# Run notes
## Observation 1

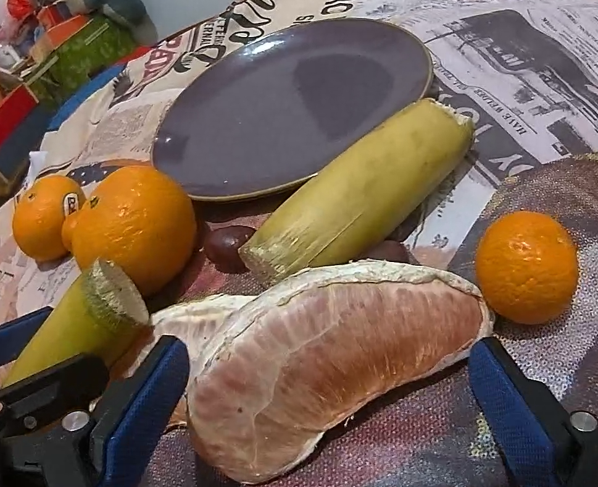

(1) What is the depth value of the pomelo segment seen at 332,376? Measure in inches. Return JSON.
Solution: {"result_in": 3.9}
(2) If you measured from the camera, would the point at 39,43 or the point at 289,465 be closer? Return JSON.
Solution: {"result": "point at 289,465"}
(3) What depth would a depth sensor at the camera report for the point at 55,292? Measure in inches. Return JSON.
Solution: {"result_in": 8.0}
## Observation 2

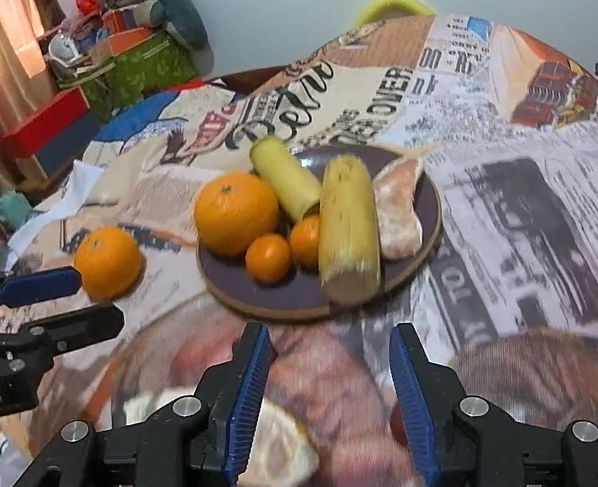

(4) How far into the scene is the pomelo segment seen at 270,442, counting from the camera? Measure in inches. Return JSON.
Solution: {"result_in": 6.7}
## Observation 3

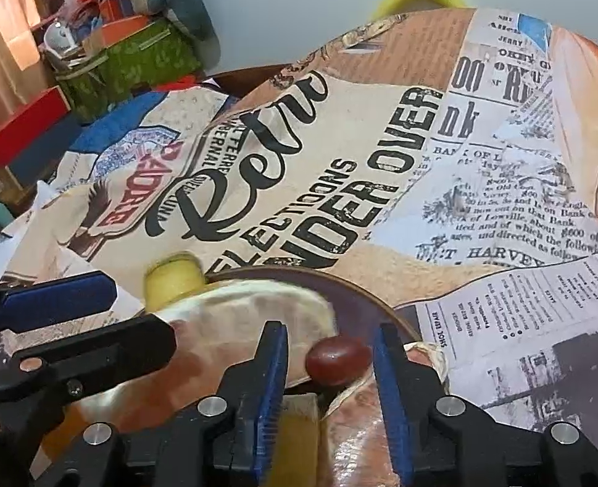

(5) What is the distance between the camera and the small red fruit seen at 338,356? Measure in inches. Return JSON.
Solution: {"result_in": 5.8}
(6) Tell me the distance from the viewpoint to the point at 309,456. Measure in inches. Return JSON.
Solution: {"result_in": 4.3}
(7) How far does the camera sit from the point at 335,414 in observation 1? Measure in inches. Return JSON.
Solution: {"result_in": 4.0}
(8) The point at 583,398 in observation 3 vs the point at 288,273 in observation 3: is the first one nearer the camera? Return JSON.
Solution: {"result": true}
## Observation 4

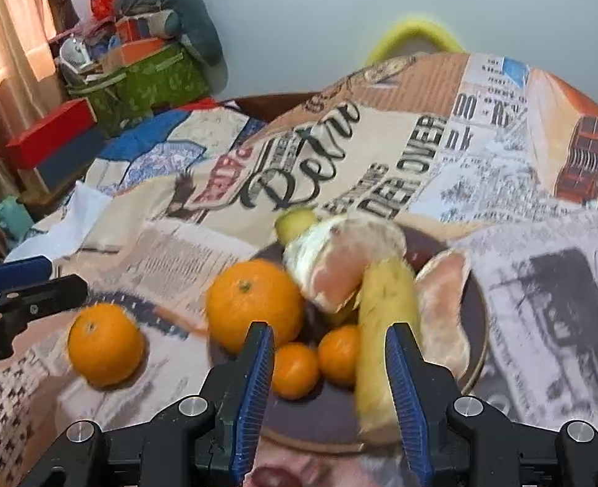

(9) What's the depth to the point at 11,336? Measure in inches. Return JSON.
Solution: {"result_in": 5.2}
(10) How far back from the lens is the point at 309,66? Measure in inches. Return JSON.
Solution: {"result_in": 59.2}
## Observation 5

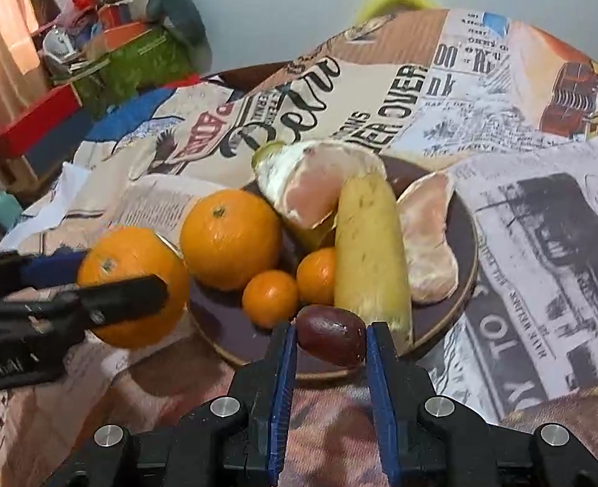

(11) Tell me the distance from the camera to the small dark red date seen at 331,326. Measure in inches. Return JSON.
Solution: {"result_in": 4.6}
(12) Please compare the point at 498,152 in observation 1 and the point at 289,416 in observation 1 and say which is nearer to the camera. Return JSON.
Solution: {"result": "point at 289,416 in observation 1"}
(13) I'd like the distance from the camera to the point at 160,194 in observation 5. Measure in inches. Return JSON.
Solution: {"result_in": 13.5}
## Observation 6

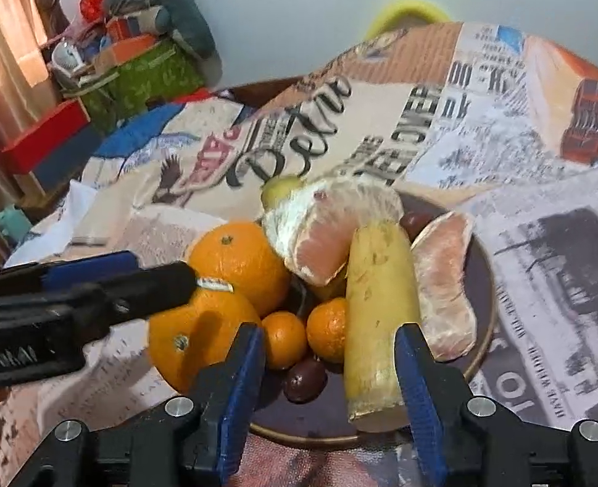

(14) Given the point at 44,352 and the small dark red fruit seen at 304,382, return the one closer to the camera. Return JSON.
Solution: {"result": "point at 44,352"}
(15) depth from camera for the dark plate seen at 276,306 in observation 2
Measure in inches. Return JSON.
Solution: {"result_in": 9.7}
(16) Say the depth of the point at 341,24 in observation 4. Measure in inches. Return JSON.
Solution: {"result_in": 52.2}
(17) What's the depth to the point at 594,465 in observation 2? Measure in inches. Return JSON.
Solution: {"result_in": 1.9}
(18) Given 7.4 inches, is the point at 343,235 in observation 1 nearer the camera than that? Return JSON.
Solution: {"result": true}
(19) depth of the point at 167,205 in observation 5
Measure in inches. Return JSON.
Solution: {"result_in": 12.9}
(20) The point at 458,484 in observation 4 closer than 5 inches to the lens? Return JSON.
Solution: {"result": true}
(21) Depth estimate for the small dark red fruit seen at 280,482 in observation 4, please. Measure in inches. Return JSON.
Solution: {"result_in": 6.9}
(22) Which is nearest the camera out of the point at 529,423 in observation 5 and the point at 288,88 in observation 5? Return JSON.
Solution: {"result": "point at 529,423 in observation 5"}
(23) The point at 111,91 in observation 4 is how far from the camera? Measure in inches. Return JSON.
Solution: {"result_in": 55.0}
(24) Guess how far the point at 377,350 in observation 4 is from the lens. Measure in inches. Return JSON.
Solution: {"result_in": 7.3}
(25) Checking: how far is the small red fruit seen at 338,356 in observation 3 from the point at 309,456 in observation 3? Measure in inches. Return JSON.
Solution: {"result_in": 1.8}
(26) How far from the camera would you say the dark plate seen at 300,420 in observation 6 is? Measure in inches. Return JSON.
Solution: {"result_in": 7.1}
